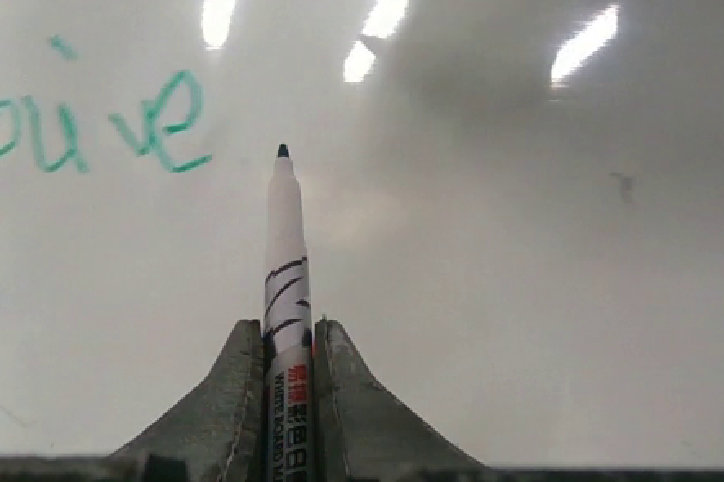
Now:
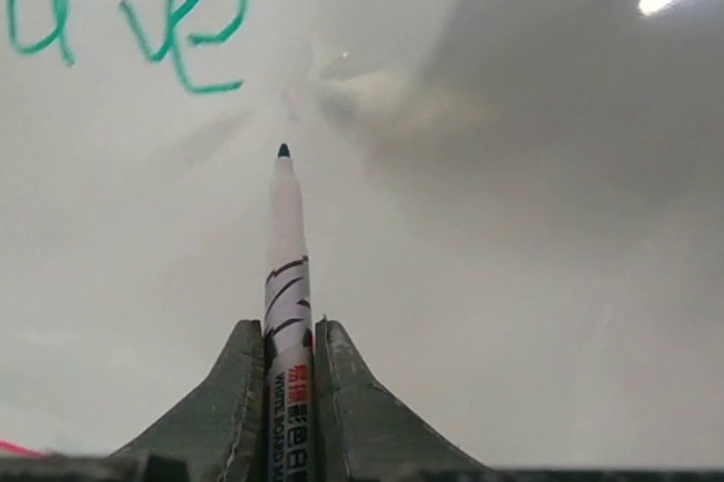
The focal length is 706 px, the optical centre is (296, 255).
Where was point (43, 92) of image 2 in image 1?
[66, 194]
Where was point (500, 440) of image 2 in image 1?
hidden
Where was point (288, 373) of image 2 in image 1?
on the gripper
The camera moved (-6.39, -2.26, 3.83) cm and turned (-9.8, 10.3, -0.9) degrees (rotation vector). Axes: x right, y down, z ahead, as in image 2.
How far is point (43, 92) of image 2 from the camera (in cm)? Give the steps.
Match in image 1: (66, 194)
Lens distortion: small
With the camera's turn undone = (66, 194) rotated by (9.8, -10.3, 0.9) degrees = (-93, 53)
Disparity in x = -93 - 43 = -136 px
Pixels from centre = -93 - 296 = -389 px
Depth = (focal length * move right - pixels from centre * move ahead) / disparity = (706 * (-6.39) - (-389) * 3.83) / (-136) = (-4511.34 - (-1489.87)) / (-136) = -3021.47 / (-136) = 22.2 cm
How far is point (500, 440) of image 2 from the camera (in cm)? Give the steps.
Match in image 1: hidden, so can't triangulate
Estimated depth: about 26.3 cm
